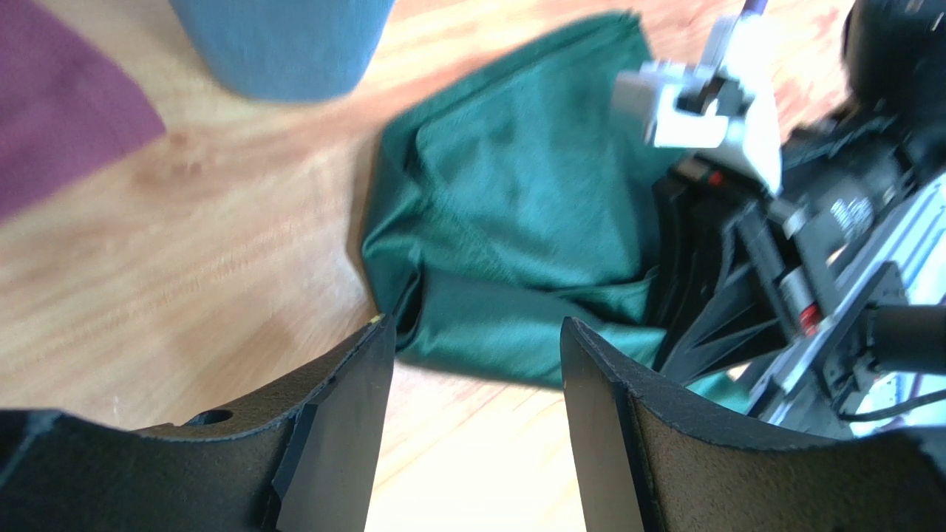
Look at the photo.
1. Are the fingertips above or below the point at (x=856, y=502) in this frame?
above
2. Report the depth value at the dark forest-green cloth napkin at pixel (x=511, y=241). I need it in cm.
25.2
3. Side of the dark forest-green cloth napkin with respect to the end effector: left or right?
right
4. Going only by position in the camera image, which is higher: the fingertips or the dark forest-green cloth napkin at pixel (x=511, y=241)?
the dark forest-green cloth napkin at pixel (x=511, y=241)
